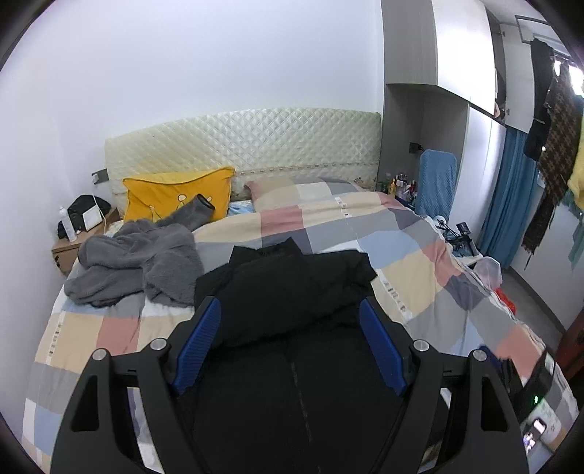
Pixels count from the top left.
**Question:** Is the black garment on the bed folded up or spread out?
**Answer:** Spread out

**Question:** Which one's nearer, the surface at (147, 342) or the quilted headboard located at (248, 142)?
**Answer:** the surface at (147, 342)

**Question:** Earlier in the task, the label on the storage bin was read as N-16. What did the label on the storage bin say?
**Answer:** N-16

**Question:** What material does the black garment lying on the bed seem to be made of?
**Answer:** Fabric

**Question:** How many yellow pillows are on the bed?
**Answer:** There is one yellow pillow.

